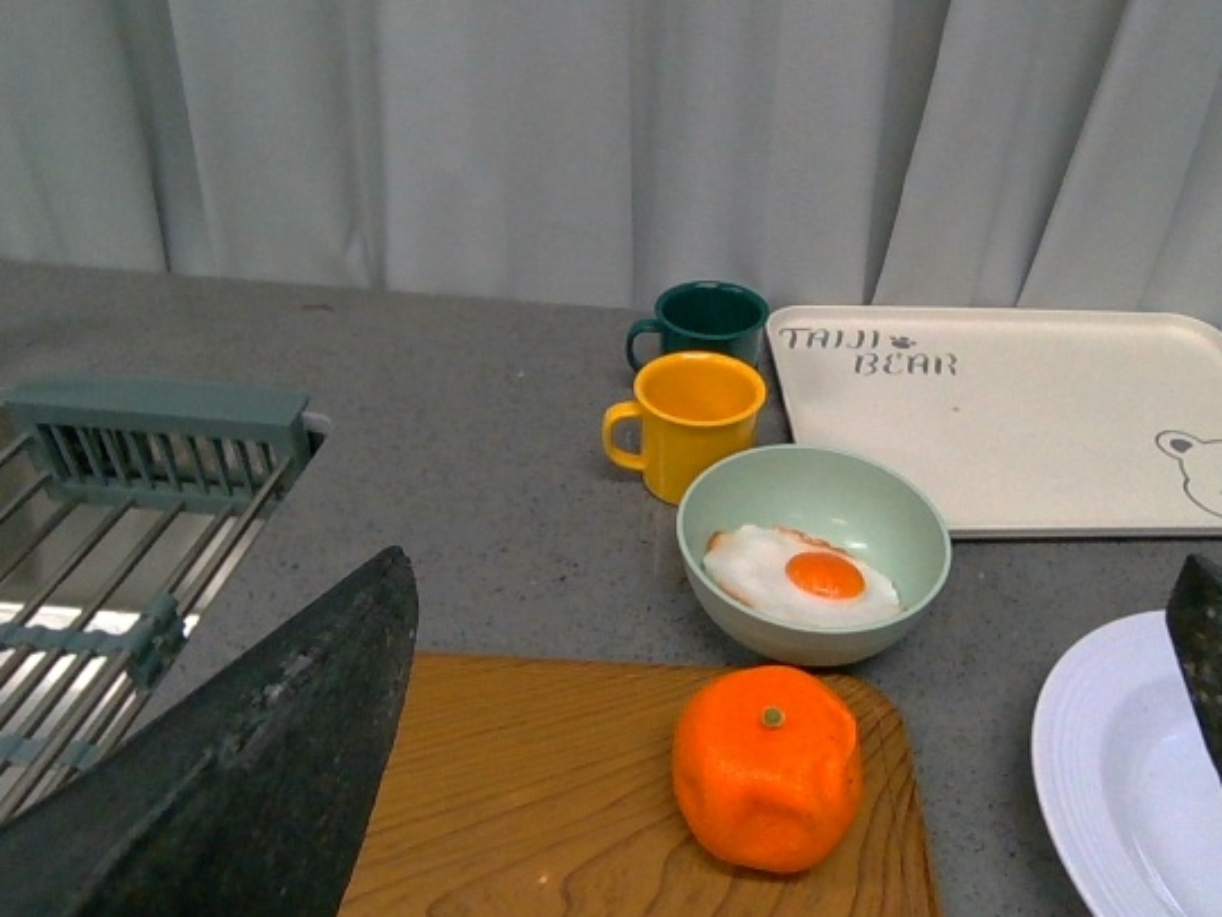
Which is the shorter object by length in real life, the orange at pixel (766, 741) or the green bowl at pixel (831, 494)? Answer: The orange.
In this photo, with respect to the orange at pixel (766, 741), does the white plate at pixel (1128, 789) appear left or right? Answer: Right.
Measured from the orange at pixel (766, 741), is the dish rack at pixel (127, 494) up or down in the camera frame? Answer: Up.
which direction in depth does the dish rack at pixel (127, 494) travel to get to the orange at pixel (766, 741): farther from the camera or closer to it? Answer: Closer.
The dish rack at pixel (127, 494) is staying where it is; to get the white plate at pixel (1128, 789) there, must it go farther from the camera or closer to it? Answer: Farther.
Someone wants to drag the wooden board at pixel (526, 820) to the green bowl at pixel (831, 494). Do they drag it right or left in the picture? Answer: Right.
Assuming the dish rack at pixel (127, 494) stays put, should the wooden board at pixel (526, 820) be carried down or up in the picture to reach it? Answer: Up.
To end up at the dish rack at pixel (127, 494), should the orange at pixel (766, 741) be nudged left or right? Answer: Left.
